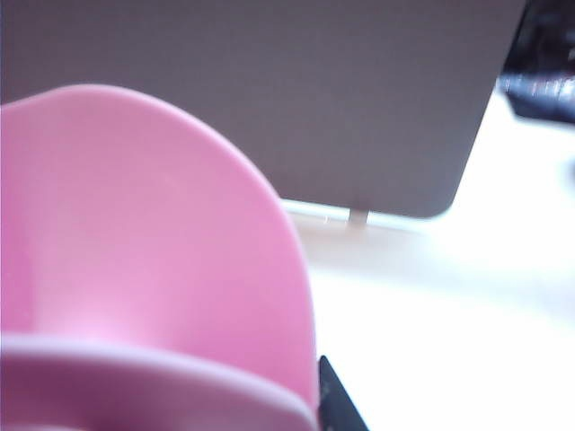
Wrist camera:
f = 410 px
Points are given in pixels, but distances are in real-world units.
Q1. Between pixel (535, 402) and pixel (423, 91), how far is it? A rough figure will do.
A1. approximately 29 cm

Q2. What is the distance between the camera and pixel (472, 94)? A rough figure will do.
A2. approximately 39 cm

Q3. Report the point-to-point distance between pixel (30, 25) and pixel (472, 94). A rough figure will do.
A3. approximately 46 cm

Q4. I want the one farther from the camera, pixel (535, 402) or pixel (444, 330).
A4. pixel (444, 330)

Q5. How far off is pixel (30, 25) from whoever took this picture? A rough figure will do.
A5. approximately 44 cm

Q6. Which is closer: pixel (423, 91), pixel (473, 171)?
A6. pixel (423, 91)

